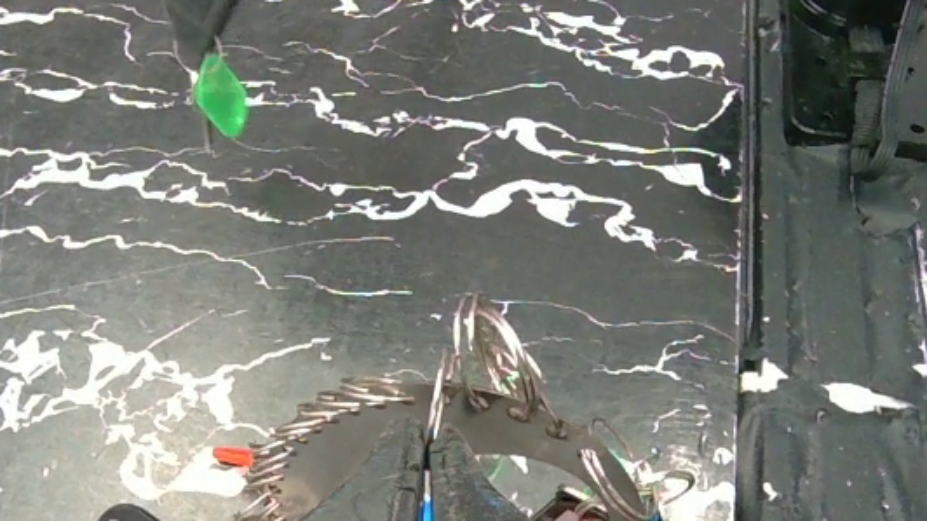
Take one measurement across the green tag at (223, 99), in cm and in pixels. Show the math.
Real span ≈ 2.6 cm
Opposite edges: (201, 71), (243, 124)
Span in the image = √((243 - 201)² + (124 - 71)²) = 68 px
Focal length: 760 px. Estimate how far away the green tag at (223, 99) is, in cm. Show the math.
Depth = focal length × real span / span in the image = 760 × 2.6 / 68 = 29.1 cm
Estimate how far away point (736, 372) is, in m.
0.28
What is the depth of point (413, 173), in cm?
34.3
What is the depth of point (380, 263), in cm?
31.7
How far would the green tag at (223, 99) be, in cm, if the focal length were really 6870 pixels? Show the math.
Depth = focal length × real span / span in the image = 6870 × 2.6 / 68 = 262.7 cm
